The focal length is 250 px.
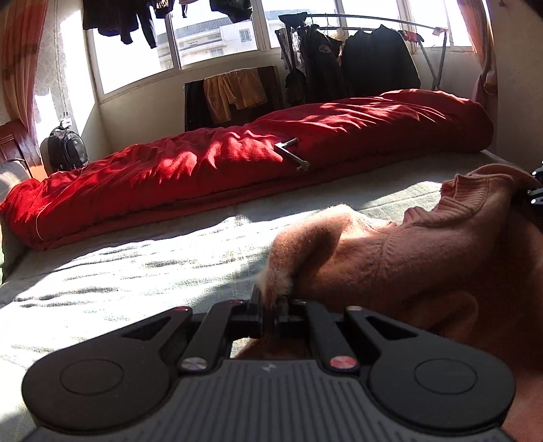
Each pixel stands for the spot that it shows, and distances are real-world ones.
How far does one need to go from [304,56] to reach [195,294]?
142.1cm

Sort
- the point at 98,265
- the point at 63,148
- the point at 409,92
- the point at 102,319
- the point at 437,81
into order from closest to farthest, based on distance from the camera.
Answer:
the point at 102,319, the point at 98,265, the point at 409,92, the point at 63,148, the point at 437,81

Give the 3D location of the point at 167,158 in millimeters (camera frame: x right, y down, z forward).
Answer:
(-268, -187, 615)

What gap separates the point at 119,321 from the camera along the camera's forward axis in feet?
0.986

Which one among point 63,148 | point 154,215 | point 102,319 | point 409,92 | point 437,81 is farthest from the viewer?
point 437,81

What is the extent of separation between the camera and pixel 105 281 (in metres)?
0.388

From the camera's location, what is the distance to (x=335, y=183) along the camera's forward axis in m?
0.551

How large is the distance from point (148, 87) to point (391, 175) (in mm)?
2135

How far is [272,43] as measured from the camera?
178.4 cm

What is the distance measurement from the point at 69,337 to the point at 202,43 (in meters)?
2.286

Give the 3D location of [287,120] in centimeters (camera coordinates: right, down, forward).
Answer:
(5.9, -33.6, 73.5)

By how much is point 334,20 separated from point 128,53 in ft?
6.009

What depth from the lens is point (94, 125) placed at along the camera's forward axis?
1705 mm

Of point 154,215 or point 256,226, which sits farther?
point 154,215

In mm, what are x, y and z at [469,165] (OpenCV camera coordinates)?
(567, -181, 532)

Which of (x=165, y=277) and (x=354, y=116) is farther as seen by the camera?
(x=354, y=116)

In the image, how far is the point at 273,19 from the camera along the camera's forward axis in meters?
1.673

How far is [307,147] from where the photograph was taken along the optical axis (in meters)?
0.585

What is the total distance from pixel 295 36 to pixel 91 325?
1.722m

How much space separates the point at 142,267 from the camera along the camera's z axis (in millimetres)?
411

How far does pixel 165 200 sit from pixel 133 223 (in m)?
0.104

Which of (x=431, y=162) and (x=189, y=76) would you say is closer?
(x=431, y=162)

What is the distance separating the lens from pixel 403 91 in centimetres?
82.2
